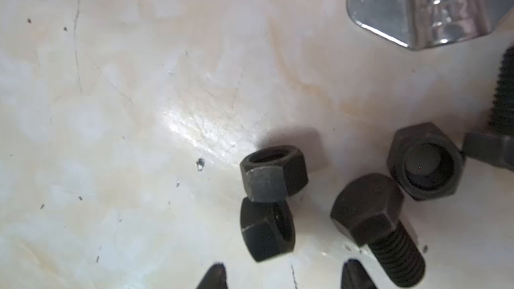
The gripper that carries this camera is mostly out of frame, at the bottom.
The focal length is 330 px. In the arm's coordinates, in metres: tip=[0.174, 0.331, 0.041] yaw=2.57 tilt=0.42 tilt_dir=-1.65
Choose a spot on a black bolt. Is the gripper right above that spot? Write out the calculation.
Black bolt: pixel (377, 226)
Spot straight below the gripper: (306, 233)
Gap right in the image ≈ 0.025 m
Gap up in the image ≈ 0.015 m
Image right, in the arm's axes = (cos(yaw), sin(yaw)) = (cos(2.57), sin(2.57)) = (-0.841, 0.541)
Image up, in the arm's axes = (-sin(yaw), cos(yaw)) = (-0.541, -0.841)
Move = gap right · image right + gap up · image up = 0.025 · (-0.841, 0.541) + 0.015 · (-0.541, -0.841) = (-0.029, 0.001) m
Goal = tip + move = (0.174, 0.331) + (-0.029, 0.001) = (0.145, 0.332) m
Distance to move = √((-0.029)² + 0.001²) = 0.029 m
Lined up (within 0.02 m)? 0.029 ≥ 0.02, so no
